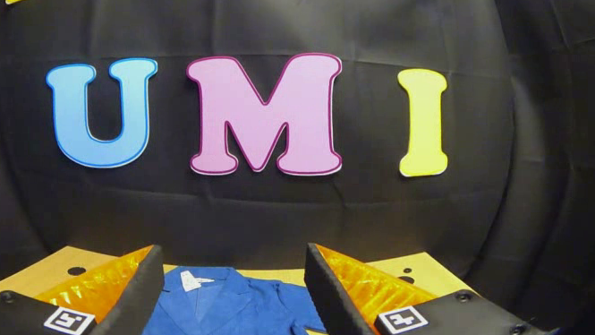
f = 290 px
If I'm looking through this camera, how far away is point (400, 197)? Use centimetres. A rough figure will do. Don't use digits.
seventy-seven centimetres
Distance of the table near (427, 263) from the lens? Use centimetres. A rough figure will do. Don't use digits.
seventy-three centimetres
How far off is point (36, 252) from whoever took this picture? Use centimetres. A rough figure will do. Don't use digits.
sixty-eight centimetres
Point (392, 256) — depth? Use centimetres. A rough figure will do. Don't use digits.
eighty-one centimetres
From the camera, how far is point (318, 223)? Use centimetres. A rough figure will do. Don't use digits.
seventy-six centimetres
